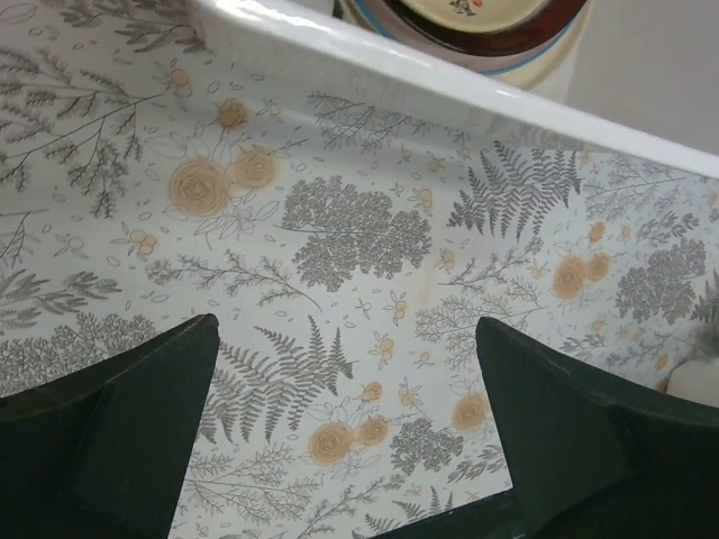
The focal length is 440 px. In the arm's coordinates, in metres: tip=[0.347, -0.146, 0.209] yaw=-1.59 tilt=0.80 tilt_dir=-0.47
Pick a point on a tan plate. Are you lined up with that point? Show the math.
Tan plate: at (467, 23)
Going straight down, the gripper lands at: (242, 255)
Gap right in the image: about 0.119 m
Gap up in the image: about 0.145 m
Image right, in the arm's axes = (cos(yaw), sin(yaw)) = (cos(-1.59), sin(-1.59)) = (-0.019, -1.000)
Image up, in the arm's axes = (-sin(yaw), cos(yaw)) = (1.000, -0.019)
Move = gap right * image right + gap up * image up = 0.119 * (-0.019, -1.000) + 0.145 * (1.000, -0.019) = (0.143, -0.122) m
Goal = tip + move = (0.347, -0.146) + (0.143, -0.122) = (0.490, -0.268) m
Length of the move = sqrt(0.143^2 + (-0.122)^2) = 0.188 m
Lined up (within 0.02 m)? 0.188 >= 0.02, so no
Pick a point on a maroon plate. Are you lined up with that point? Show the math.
Maroon plate: at (535, 30)
Going straight down, the gripper lands at: (242, 255)
Gap right in the image: about 0.172 m
Gap up in the image: about 0.149 m
Image right, in the arm's axes = (cos(yaw), sin(yaw)) = (cos(-1.59), sin(-1.59)) = (-0.019, -1.000)
Image up, in the arm's axes = (-sin(yaw), cos(yaw)) = (1.000, -0.019)
Move = gap right * image right + gap up * image up = 0.172 * (-0.019, -1.000) + 0.149 * (1.000, -0.019) = (0.146, -0.175) m
Goal = tip + move = (0.347, -0.146) + (0.146, -0.175) = (0.493, -0.321) m
Length of the move = sqrt(0.146^2 + (-0.175)^2) = 0.228 m
Lined up (within 0.02 m)? 0.228 >= 0.02, so no
